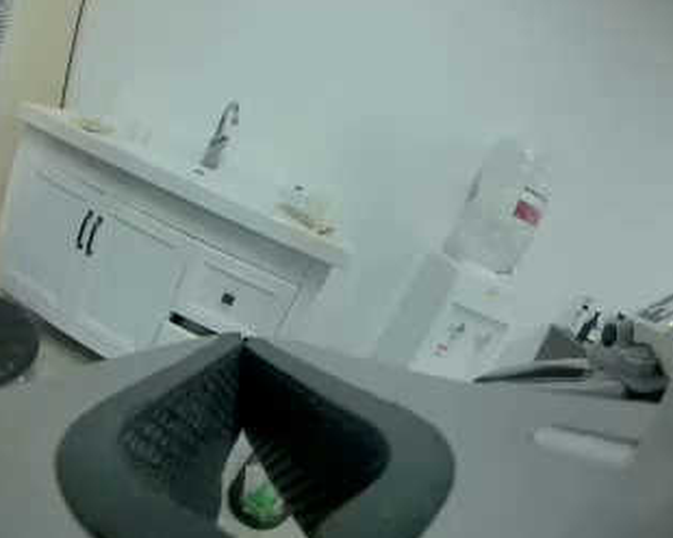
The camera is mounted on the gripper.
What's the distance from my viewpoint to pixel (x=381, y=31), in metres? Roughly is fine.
Approx. 1.04 metres
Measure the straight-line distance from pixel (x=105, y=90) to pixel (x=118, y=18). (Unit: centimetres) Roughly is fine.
Approx. 33 centimetres
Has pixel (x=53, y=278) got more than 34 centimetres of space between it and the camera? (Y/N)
Y
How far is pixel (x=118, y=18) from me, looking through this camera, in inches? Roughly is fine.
Approx. 34 inches
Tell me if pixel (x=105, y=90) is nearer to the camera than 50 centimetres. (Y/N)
N
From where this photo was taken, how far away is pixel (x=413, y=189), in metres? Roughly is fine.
Approx. 1.25 metres
